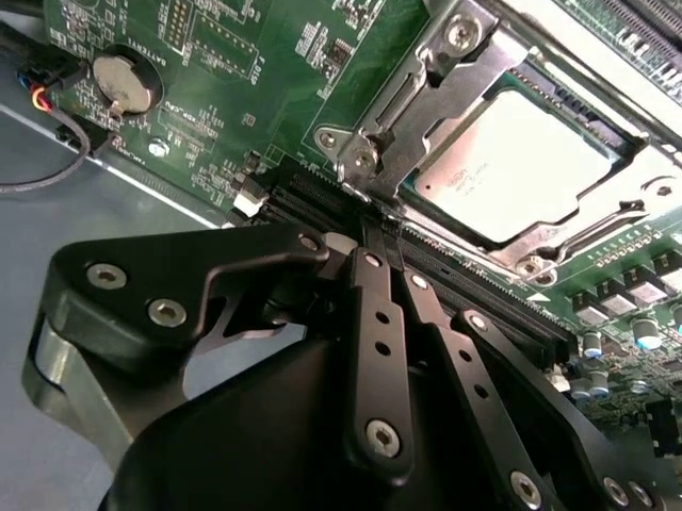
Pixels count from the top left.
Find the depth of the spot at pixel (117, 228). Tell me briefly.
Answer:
About 6 inches from the camera.
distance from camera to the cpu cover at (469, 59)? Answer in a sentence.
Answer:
Its depth is about 4 inches.
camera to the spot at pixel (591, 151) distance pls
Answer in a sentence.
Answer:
I'd estimate 4 inches.
